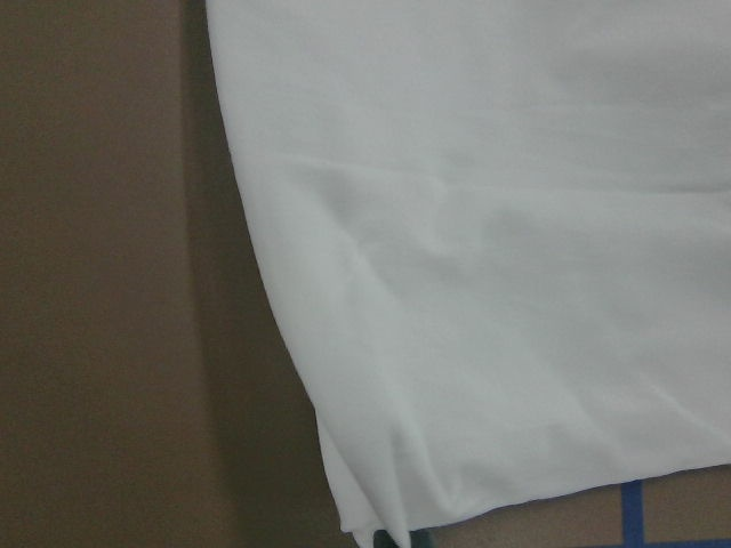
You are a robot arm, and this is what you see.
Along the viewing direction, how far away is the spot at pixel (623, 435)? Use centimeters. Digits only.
21.5
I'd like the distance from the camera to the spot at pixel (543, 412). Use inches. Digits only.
8.1
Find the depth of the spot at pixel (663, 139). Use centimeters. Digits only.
24.5
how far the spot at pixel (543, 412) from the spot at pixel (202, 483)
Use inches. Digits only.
5.0
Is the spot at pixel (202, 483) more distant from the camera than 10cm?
Yes
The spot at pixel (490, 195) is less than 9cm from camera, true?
No
